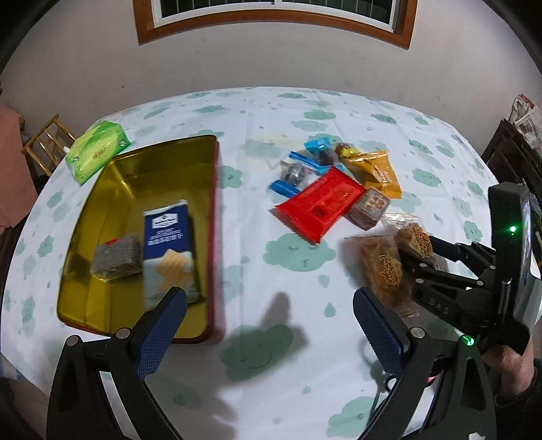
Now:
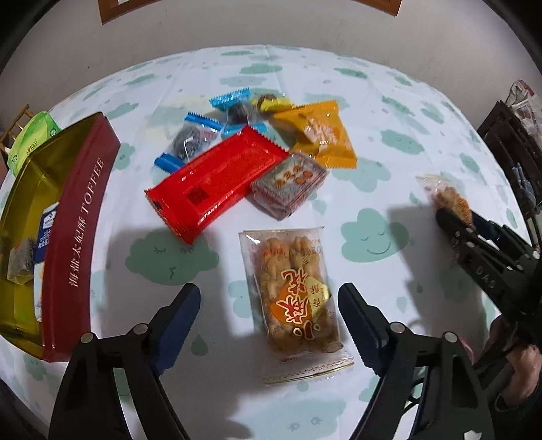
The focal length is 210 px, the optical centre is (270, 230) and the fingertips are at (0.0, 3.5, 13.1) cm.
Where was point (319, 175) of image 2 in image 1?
[387, 202]
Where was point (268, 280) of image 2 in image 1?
[373, 261]
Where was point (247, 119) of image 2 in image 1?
[332, 161]
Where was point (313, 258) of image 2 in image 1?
[392, 249]
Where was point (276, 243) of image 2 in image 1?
[373, 242]
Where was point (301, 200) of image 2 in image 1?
[380, 217]
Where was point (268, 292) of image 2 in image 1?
[373, 268]
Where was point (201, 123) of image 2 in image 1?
[303, 161]
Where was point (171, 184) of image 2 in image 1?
[295, 204]
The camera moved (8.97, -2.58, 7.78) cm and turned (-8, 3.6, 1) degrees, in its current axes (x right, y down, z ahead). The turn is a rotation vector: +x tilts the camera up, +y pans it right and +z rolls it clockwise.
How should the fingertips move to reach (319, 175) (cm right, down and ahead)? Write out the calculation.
In image 1: (387, 202)
Lens distortion: too large to triangulate
Estimated depth ≈ 14.3 cm
Right of the camera ≈ 3.5 cm
Down from the camera ≈ -3.9 cm
From the fingertips = (right, down, depth) - fingertips = (3.5, -3.9, 14.3) - (0.0, 3.5, 13.1) = (3.5, -7.4, 1.2) cm
If I closed now, would that point be between the fingertips? no
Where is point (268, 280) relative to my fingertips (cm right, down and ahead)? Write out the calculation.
In image 1: (373, 261)
Lens distortion: too large to triangulate
Estimated depth ≈ 11.7 cm
Right of the camera = (x - centre x) × depth / focal length = (268 - 270) × 11.7 / 210 = -0.1 cm
Down from the camera = (y - centre y) × depth / focal length = (280 - 230) × 11.7 / 210 = 2.8 cm
From the fingertips = (right, down, depth) - fingertips = (-0.1, 2.8, 11.7) - (0.0, 3.5, 13.1) = (-0.1, -0.7, -1.4) cm
If I closed now, would that point be between the fingertips? yes
